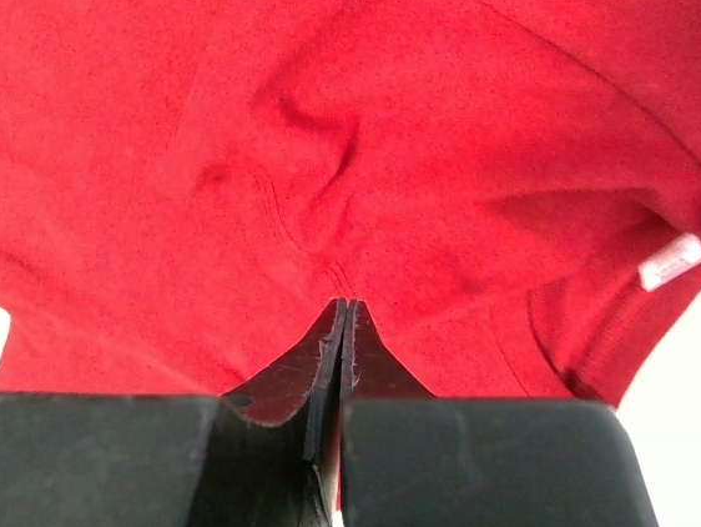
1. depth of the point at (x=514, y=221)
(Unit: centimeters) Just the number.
21.4
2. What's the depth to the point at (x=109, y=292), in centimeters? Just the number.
25.5
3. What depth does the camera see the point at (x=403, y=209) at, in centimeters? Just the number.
21.7
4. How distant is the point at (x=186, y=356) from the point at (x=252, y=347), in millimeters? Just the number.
38
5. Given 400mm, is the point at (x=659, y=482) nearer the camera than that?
yes
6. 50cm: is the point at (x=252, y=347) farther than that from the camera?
no
